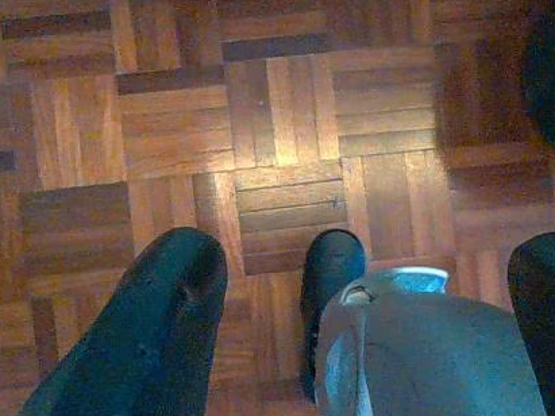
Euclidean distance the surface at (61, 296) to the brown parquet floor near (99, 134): 18.6 centimeters
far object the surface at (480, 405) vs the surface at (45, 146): the surface at (45, 146)
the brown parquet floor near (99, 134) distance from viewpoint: 64.2 centimeters
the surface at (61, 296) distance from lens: 63.9 centimeters
